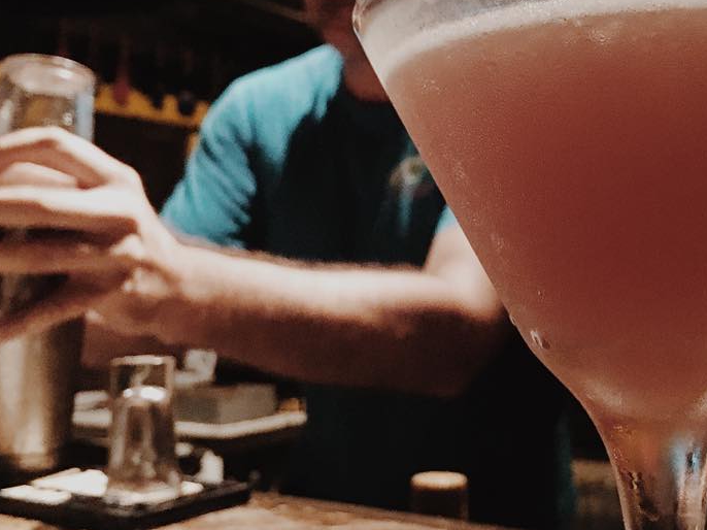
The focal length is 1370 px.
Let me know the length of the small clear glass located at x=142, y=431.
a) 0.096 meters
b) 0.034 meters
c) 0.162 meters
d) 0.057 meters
a)
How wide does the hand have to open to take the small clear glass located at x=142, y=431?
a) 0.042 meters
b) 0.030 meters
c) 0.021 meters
a)
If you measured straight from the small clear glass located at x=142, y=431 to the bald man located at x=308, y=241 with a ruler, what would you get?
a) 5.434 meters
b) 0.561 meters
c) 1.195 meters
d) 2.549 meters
b)
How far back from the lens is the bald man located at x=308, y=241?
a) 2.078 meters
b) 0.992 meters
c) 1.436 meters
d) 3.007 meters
c)
